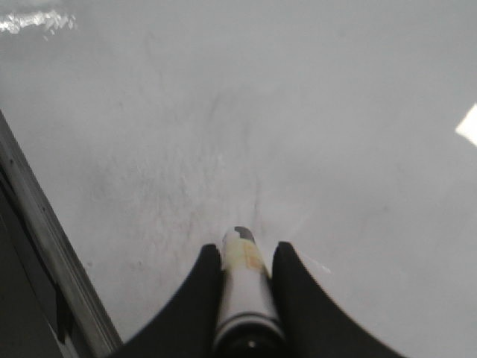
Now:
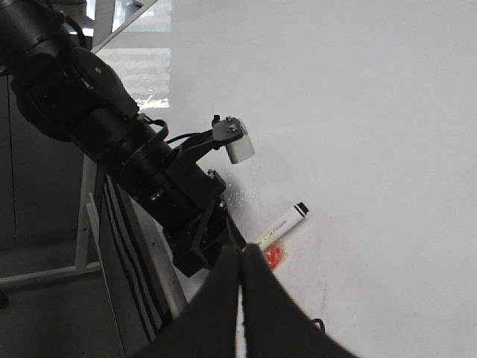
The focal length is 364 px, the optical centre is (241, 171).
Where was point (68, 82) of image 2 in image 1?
moved
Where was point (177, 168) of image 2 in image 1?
moved
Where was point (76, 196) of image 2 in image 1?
out of view
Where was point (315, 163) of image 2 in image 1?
[237, 19]
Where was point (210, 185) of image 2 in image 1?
moved
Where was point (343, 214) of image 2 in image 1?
[278, 86]
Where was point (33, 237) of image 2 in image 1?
out of view
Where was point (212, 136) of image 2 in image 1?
moved
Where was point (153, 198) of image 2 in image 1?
moved
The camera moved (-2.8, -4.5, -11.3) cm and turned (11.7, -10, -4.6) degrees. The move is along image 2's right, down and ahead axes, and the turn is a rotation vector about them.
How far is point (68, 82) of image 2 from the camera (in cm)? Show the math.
Match in image 1: it moved, so can't triangulate
Depth by eye ≈ 27.3 cm
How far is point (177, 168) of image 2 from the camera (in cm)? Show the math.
Match in image 1: it moved, so can't triangulate
Depth by eye ≈ 30.3 cm
